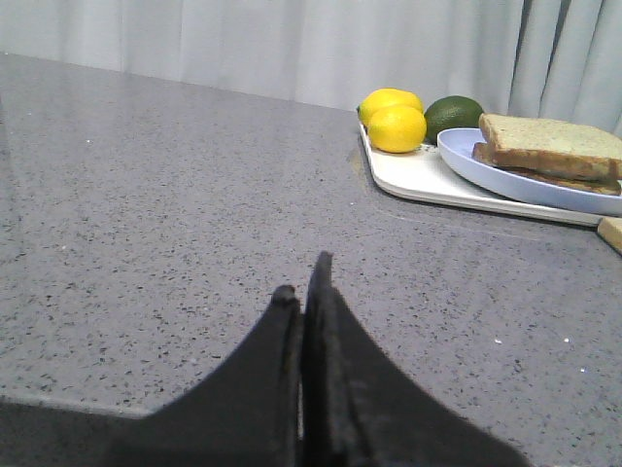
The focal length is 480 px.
I want to know how far the spot at (441, 423) is from the camera. Reply in plain English. It's 6.5 cm away.
How much more remote from the camera is the spot at (518, 27) than the tray near (418, 175)? Reply in plain English. 20.6 cm, approximately.
From this vantage point, how far off is the spot at (570, 249)? Reply in plain English. 39.6 cm or so.
What's the as-the-crow-flies distance from the tray near (418, 175) to the spot at (189, 269)? Reply in plain English. Estimated: 30.3 cm.
From where the camera stands, is the spot at (69, 340) or the spot at (189, 269) closer? Reply in plain English. I'd say the spot at (69, 340).
